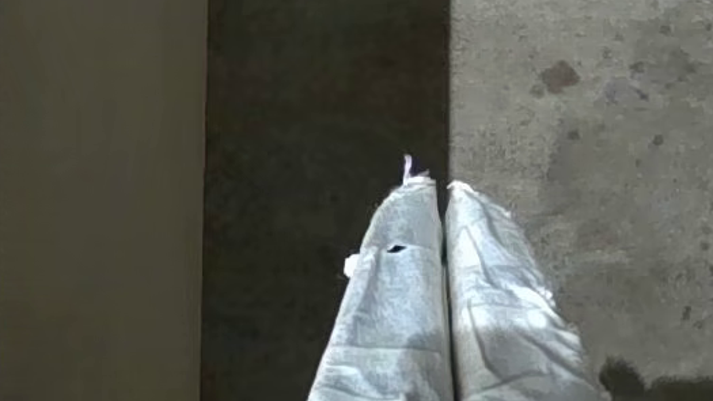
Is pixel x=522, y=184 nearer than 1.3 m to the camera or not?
Yep.
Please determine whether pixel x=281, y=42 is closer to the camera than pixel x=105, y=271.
Nope.
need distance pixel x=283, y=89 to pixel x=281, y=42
0.031 m.
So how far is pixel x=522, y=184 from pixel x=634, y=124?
0.083 m.
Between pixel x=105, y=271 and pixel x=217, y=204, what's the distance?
0.350 m.
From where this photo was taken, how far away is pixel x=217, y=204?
0.594 m.
